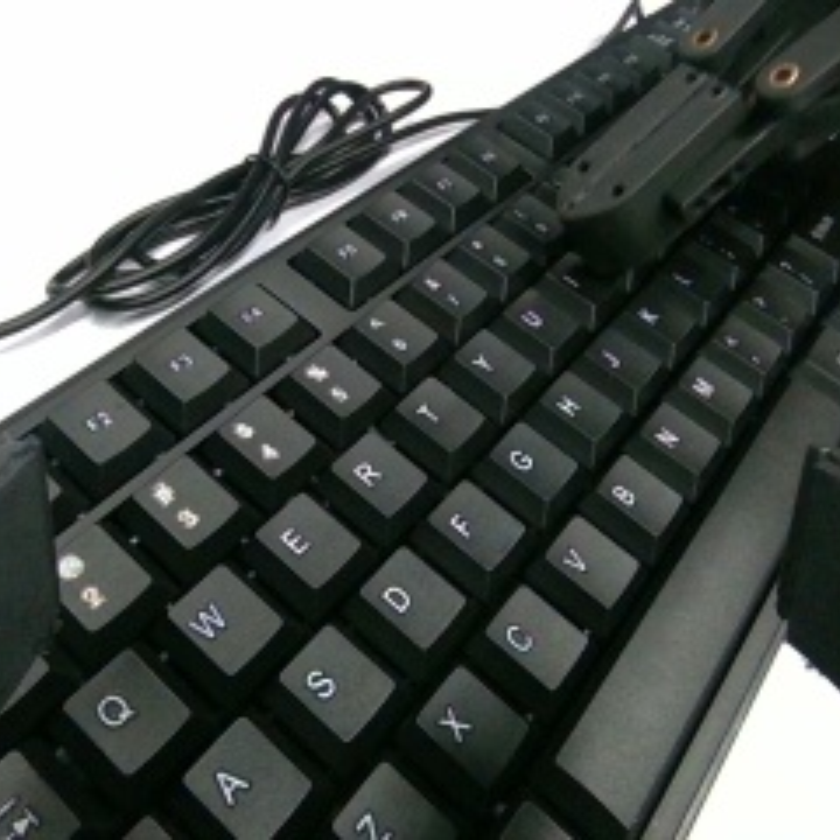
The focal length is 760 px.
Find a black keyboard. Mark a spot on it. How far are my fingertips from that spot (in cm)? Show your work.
Where the fingertips would meet: at (414, 470), depth ≈ 11.4 cm
Black keyboard: at (425, 467), depth ≈ 14.5 cm
Forward = object depth - fingertip depth = 14.5 - 11.4 = 3.1 cm
Right of the fingertips ≈ 0.5 cm
Down from the fingertips ≈ 0.2 cm
Straight-line distance = √(forward² + right² + down²) = √(3.1² + 0.5² + 0.2²) = 3.1 cm
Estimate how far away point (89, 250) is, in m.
0.187
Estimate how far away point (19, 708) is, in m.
0.106
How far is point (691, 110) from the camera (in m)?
0.154
